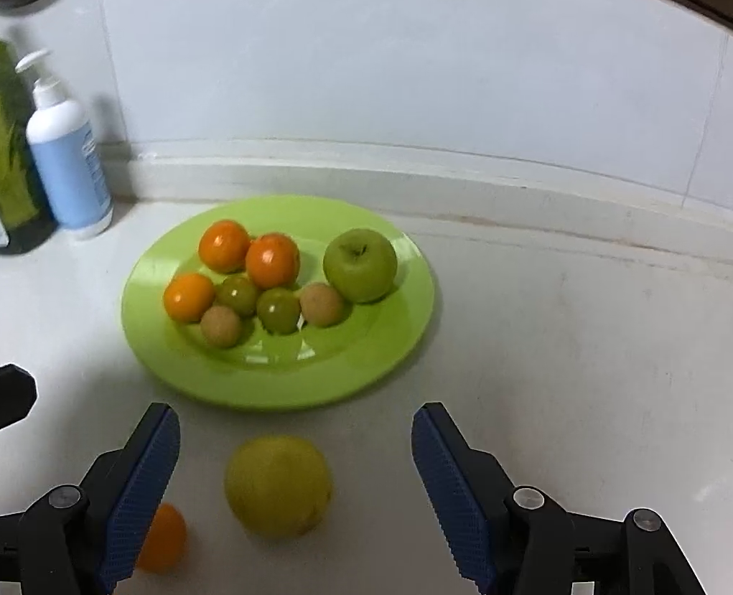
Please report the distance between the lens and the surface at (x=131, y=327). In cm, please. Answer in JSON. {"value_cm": 26.1}
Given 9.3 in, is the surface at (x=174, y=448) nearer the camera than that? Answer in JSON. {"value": true}
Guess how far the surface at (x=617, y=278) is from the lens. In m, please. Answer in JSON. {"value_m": 0.363}
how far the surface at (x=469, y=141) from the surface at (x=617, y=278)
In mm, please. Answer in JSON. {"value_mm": 185}
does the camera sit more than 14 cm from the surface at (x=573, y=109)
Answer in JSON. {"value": true}
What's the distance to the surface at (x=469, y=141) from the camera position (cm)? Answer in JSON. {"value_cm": 37.3}
